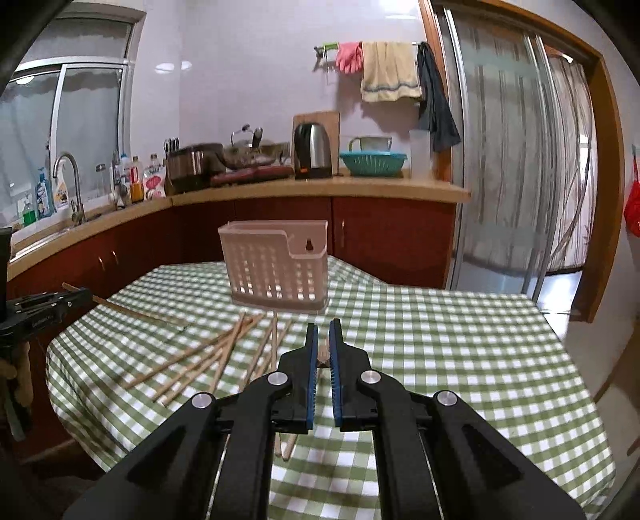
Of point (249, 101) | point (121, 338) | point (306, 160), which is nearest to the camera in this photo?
point (121, 338)

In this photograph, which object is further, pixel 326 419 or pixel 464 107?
pixel 464 107

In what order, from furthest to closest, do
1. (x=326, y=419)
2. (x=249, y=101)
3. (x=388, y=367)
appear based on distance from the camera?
(x=249, y=101) → (x=388, y=367) → (x=326, y=419)

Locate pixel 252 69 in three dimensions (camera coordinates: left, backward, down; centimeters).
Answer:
(42.7, -108.0, -123.2)

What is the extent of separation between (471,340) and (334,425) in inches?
9.75

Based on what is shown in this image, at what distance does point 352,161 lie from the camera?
941mm

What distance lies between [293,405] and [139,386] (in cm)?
32.7

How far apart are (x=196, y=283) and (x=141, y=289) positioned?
17.3cm

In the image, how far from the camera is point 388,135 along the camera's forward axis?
3.508ft

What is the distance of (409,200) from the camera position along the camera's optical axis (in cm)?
65.3

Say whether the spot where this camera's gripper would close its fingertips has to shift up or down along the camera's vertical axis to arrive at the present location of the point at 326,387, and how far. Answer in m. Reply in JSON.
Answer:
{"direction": "down", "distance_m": 0.106}

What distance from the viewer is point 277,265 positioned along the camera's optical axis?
390mm

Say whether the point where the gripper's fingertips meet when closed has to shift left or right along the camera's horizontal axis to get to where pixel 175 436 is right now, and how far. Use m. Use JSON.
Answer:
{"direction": "left", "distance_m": 0.043}

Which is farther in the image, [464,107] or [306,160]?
[464,107]

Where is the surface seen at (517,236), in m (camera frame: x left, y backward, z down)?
(-1.286, -1.223, -0.222)

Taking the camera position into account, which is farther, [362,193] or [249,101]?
[249,101]

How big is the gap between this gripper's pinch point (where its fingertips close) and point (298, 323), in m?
0.28

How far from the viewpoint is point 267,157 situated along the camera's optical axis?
3.268ft

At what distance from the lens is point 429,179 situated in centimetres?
89.3

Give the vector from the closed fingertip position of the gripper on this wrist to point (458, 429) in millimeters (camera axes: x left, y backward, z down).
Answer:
(-38, 78, 9)

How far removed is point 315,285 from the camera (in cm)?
39.7

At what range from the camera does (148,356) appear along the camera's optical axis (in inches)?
11.87

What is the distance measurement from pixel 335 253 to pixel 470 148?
3.261ft

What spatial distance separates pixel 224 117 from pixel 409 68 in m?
1.13

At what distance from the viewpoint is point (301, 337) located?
0.36 m

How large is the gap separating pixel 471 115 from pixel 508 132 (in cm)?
27.1

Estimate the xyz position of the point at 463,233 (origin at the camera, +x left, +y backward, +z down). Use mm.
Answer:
(-883, -1344, -226)
